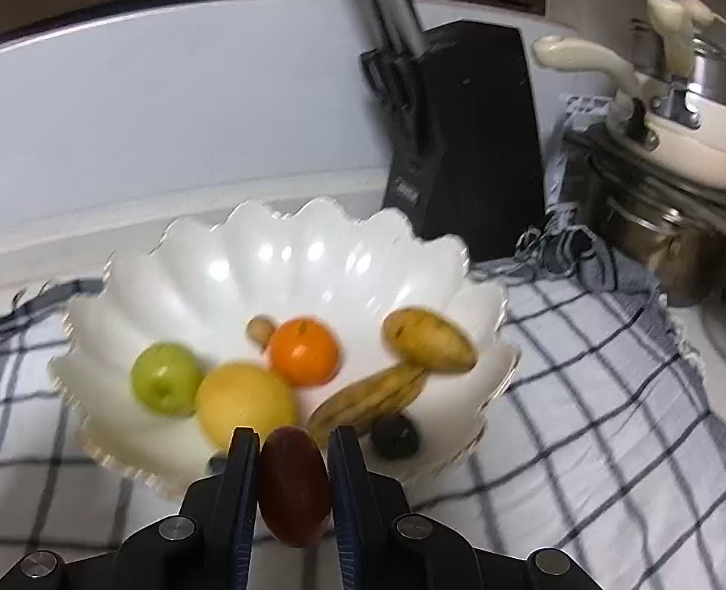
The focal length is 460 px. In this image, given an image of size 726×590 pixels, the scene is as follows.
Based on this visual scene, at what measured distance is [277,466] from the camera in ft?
0.329

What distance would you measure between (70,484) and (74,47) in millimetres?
366

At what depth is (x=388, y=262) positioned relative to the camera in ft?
1.196

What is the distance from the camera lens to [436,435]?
0.249m

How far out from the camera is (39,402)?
271 mm

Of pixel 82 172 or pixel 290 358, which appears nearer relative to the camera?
pixel 290 358

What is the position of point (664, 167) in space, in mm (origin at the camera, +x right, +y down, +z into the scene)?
(300, -126, 367)

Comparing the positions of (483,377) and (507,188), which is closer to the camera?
(483,377)

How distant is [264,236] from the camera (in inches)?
14.89

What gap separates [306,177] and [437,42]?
0.673 ft

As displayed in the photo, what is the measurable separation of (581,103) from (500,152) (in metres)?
0.171

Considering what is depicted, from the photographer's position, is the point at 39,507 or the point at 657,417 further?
the point at 657,417

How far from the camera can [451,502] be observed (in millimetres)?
243

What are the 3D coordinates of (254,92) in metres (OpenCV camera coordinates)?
(-0.097, -0.195, 0.401)

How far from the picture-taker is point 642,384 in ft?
1.042

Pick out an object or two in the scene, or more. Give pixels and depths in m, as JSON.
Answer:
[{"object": "yellow fruit", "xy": [245, 403], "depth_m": 0.226}, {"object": "bowl", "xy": [210, 270], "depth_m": 0.361}, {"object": "small dark red oval fruit", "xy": [295, 489], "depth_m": 0.096}, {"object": "green apple", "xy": [166, 377], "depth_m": 0.246}]

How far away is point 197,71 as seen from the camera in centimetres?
37.0

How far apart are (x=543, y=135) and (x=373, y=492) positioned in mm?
482
